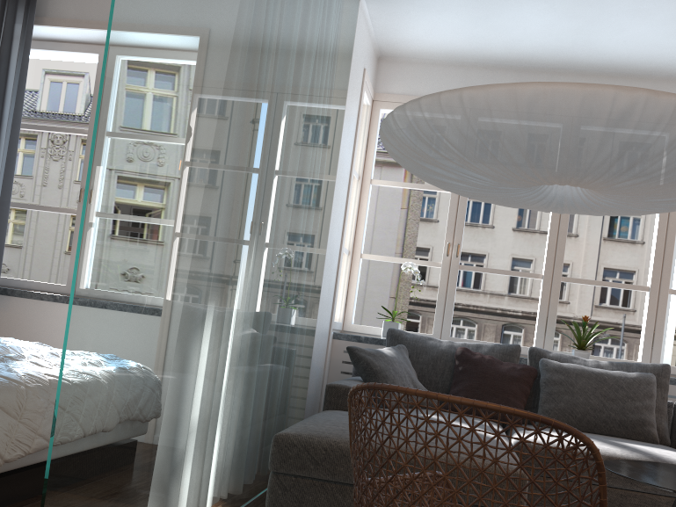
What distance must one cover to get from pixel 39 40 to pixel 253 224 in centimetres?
310

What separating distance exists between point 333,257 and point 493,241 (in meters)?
57.3

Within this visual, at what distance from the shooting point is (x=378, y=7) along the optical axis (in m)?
4.82

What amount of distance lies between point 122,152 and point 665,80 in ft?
14.6

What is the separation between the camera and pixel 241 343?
3.05 m

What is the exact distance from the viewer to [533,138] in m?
2.51

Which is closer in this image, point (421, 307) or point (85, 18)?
point (85, 18)

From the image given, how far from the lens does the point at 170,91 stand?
2137 millimetres

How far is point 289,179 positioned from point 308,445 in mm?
1233

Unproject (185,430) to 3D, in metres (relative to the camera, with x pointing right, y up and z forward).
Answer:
(-0.50, -0.58, 2.52)

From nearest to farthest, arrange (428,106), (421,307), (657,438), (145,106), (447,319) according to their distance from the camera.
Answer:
1. (145,106)
2. (428,106)
3. (657,438)
4. (447,319)
5. (421,307)

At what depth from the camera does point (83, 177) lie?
202 inches

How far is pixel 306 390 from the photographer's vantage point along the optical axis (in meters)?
4.45

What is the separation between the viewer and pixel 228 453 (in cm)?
304

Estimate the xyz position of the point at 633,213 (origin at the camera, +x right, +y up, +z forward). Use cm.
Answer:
(119, 16, 318)

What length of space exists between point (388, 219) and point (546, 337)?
58493 mm

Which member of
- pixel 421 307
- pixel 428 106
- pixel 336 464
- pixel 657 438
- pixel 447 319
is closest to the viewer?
pixel 428 106

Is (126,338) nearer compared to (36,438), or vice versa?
(126,338)

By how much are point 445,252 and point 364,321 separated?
57882 millimetres

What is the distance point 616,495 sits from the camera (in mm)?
3613

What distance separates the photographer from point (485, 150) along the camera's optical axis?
8.72ft

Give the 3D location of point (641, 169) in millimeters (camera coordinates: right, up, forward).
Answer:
(985, 272, 2562)

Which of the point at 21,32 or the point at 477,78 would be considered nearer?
the point at 21,32
